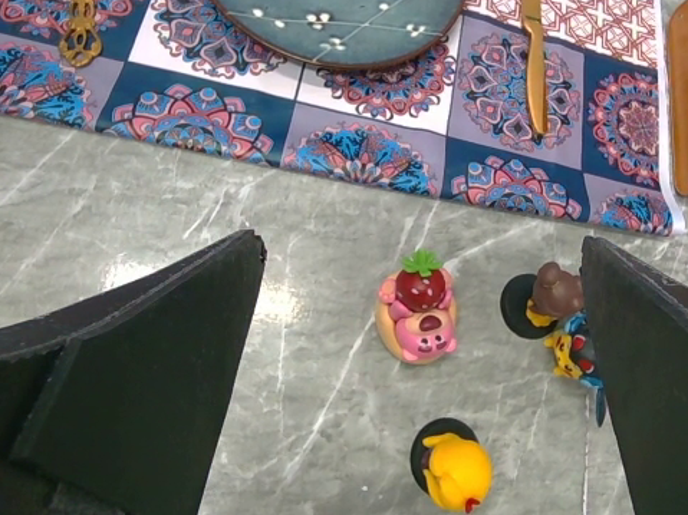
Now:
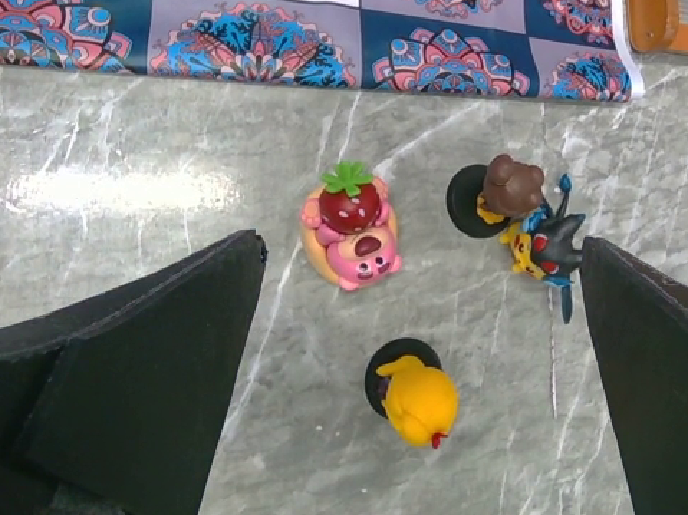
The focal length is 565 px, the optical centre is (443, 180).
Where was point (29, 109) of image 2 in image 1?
[192, 183]
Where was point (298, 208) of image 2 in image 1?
[376, 288]
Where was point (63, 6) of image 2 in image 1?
[231, 112]
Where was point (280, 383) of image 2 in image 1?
[338, 439]
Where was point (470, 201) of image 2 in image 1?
[521, 304]
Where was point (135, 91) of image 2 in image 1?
[268, 179]
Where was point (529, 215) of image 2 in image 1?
[570, 319]
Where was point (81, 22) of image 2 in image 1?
[240, 125]
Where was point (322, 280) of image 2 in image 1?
[387, 352]
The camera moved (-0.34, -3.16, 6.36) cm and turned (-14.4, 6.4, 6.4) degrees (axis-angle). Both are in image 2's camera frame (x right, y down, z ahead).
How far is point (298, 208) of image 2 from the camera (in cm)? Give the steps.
Match in image 1: (376, 288)
Lens distortion: small
Without the rotation = (376, 288) rotated by (14.4, -6.4, -6.4) degrees = (317, 156)
Disparity in y = 156 - 208 = -52 px
Pixels from centre = 156 - 180 = -24 px
Depth = (focal length * move down - pixels from centre * move ahead) / disparity = (565 * (-3.16) - (-24) * 6.36) / (-52) = (-1785.4 - (-152.64)) / (-52) = -1632.76 / (-52) = 31.4 cm
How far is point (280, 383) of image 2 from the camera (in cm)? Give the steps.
Match in image 1: (338, 439)
Lens distortion: small
Without the rotation = (338, 439) rotated by (14.4, -6.4, -6.4) degrees = (303, 299)
Disparity in y = 299 - 383 = -84 px
Pixels from centre = 299 - 180 = 119 px
Depth = (focal length * move down - pixels from centre * move ahead) / disparity = (565 * (-3.16) - 119 * 6.36) / (-84) = (-1785.4 - 756.84) / (-84) = -2542.24 / (-84) = 30.3 cm
